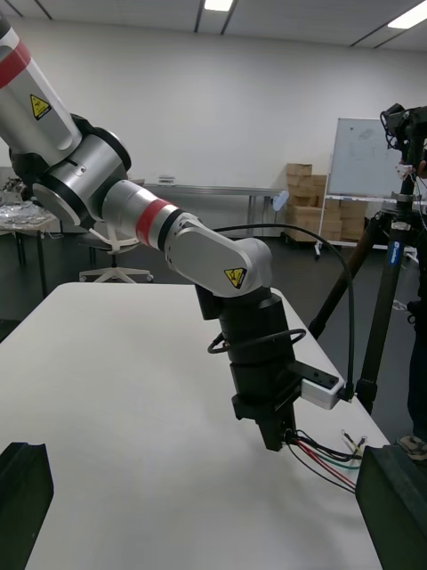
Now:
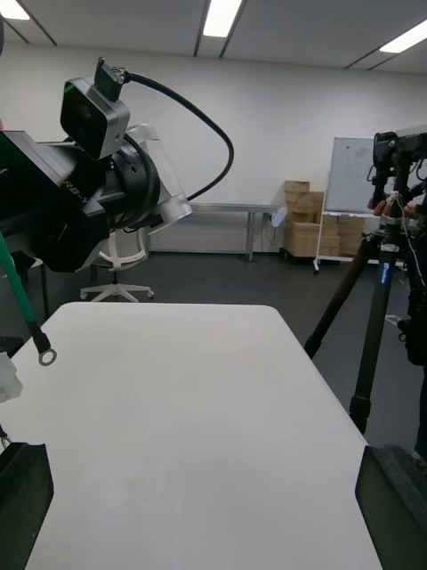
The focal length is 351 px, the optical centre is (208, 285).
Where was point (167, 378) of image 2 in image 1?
[169, 359]
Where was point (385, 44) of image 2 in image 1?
[393, 19]
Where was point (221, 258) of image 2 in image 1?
hidden
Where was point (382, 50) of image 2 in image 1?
[390, 26]
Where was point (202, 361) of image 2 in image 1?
[204, 342]
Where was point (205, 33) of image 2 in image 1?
[207, 7]
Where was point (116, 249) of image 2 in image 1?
[114, 232]
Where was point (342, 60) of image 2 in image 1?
[347, 36]
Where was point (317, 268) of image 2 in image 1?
[318, 253]
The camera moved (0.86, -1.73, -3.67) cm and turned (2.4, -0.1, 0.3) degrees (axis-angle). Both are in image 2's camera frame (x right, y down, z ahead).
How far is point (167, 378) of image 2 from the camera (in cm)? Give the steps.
Match in image 1: (169, 359)
Lens distortion: small
Without the rotation = (169, 359) rotated by (-2.4, 0.1, -0.3) degrees = (170, 375)
Parallax in x = 170 - 167 = 3 px, too small to triangulate
Depth by eye ≈ 76.8 cm
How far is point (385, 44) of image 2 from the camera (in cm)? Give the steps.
Match in image 1: (393, 19)
Lens distortion: too large to triangulate
Depth by eye ≈ 430.2 cm
